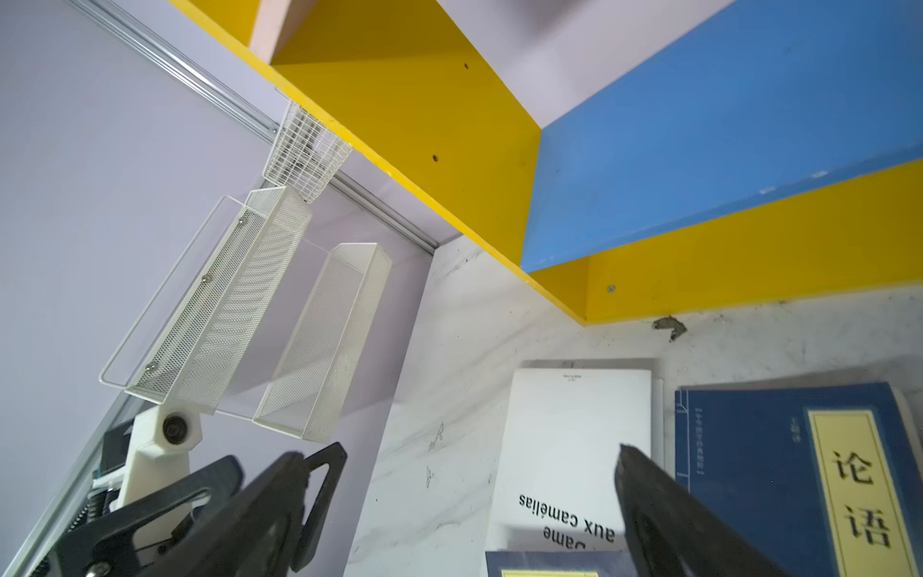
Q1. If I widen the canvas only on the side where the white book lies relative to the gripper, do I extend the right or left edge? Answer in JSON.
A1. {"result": "right"}

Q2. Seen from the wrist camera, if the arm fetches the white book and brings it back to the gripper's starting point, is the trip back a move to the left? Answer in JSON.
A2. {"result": "yes"}

